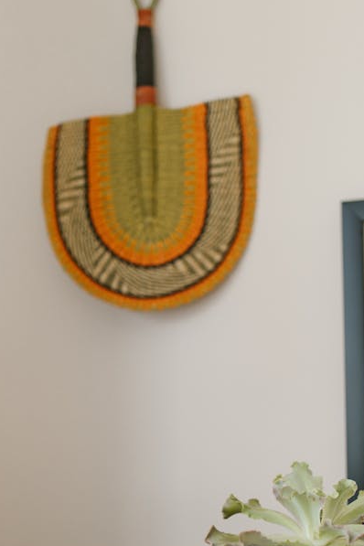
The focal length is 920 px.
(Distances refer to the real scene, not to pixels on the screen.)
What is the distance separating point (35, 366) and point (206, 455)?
27 centimetres

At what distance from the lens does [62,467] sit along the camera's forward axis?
46.6 inches

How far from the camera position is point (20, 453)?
3.97 ft

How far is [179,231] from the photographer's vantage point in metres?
1.14

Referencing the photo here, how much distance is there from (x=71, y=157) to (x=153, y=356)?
0.91ft

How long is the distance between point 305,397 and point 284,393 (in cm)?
3

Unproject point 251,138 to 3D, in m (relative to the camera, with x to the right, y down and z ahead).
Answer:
(0.08, -0.16, 1.13)

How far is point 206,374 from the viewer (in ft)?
3.71

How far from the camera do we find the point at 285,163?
3.71ft

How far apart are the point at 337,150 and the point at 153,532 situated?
0.52 m

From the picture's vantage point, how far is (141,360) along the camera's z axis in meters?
1.17

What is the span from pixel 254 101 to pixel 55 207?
0.95 feet

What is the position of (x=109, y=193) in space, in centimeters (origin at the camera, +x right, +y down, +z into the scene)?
(-9, -10, 119)

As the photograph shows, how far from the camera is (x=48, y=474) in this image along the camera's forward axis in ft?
3.90

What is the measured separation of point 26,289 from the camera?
1242 mm

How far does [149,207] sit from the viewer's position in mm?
1161

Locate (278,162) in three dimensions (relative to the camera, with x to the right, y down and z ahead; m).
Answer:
(0.12, -0.13, 1.13)

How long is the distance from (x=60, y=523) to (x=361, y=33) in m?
0.71
